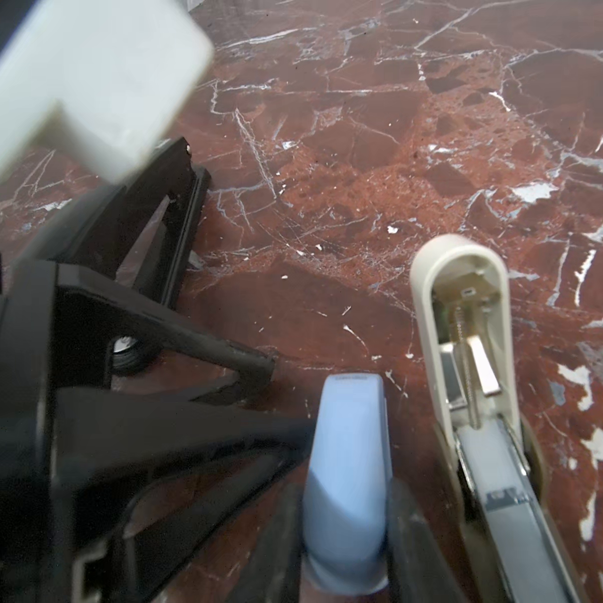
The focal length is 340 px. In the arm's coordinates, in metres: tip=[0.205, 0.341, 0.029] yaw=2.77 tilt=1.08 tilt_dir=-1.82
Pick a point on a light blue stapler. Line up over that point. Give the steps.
Light blue stapler: at (348, 443)
Spot straight below the gripper: (336, 498)
Error right in the picture ≈ 0.003 m
Error up in the picture ≈ 0.013 m
Picture right, in the arm's axes = (cos(yaw), sin(yaw)) = (cos(2.77), sin(2.77)) = (-0.932, 0.363)
Picture up, in the arm's axes = (-sin(yaw), cos(yaw)) = (-0.363, -0.932)
Move = error right × picture right + error up × picture up = 0.003 × (-0.932, 0.363) + 0.013 × (-0.363, -0.932) = (-0.008, -0.011) m
Goal = tip + move = (0.205, 0.341) + (-0.008, -0.011) = (0.197, 0.330) m
Length of the move = √((-0.008)² + (-0.011)²) = 0.014 m
Already lined up (within 0.02 m)? 0.014 < 0.02, so yes
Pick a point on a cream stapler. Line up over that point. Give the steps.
Cream stapler: at (466, 313)
Spot straight below the gripper: (336, 498)
Error right in the picture ≈ 0.041 m
Error up in the picture ≈ 0.040 m
Picture right, in the arm's axes = (cos(yaw), sin(yaw)) = (cos(2.77), sin(2.77)) = (-0.932, 0.363)
Picture up, in the arm's axes = (-sin(yaw), cos(yaw)) = (-0.363, -0.932)
Move = error right × picture right + error up × picture up = 0.041 × (-0.932, 0.363) + 0.040 × (-0.363, -0.932) = (-0.053, -0.022) m
Goal = tip + move = (0.205, 0.341) + (-0.053, -0.022) = (0.152, 0.319) m
Length of the move = √((-0.053)² + (-0.022)²) = 0.057 m
Already lined up (within 0.02 m)? 0.057 ≥ 0.02, so no
